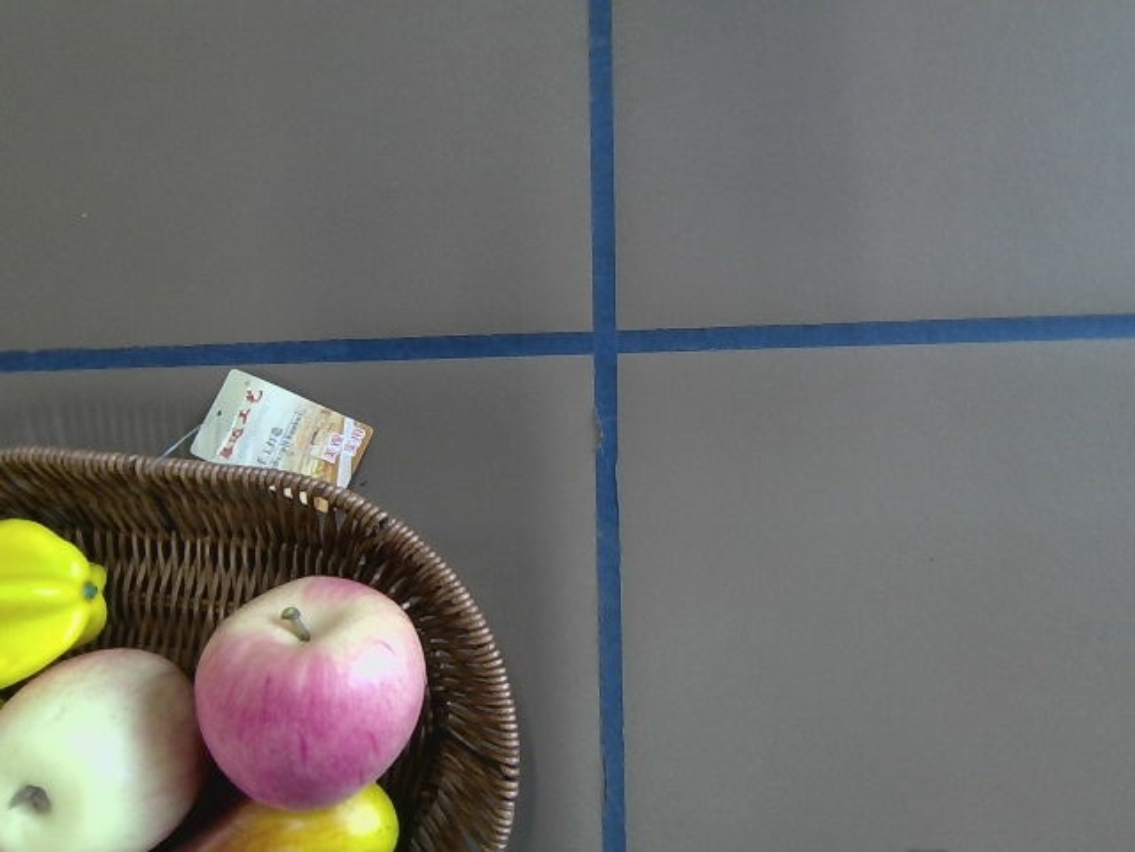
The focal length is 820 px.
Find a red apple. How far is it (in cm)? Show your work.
Pixel: (309, 687)
Opposite edges: (257, 598), (368, 782)
Span in pixels = √((368 − 257)² + (782 − 598)²) = 215 px
Actual span ≈ 7.9 cm
Depth = focal length × actual span ÷ span in pixels = 820 × 7.9 ÷ 215 = 30.1 cm
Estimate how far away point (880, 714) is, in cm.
34.9
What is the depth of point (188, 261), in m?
0.374
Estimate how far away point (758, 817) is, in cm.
35.3
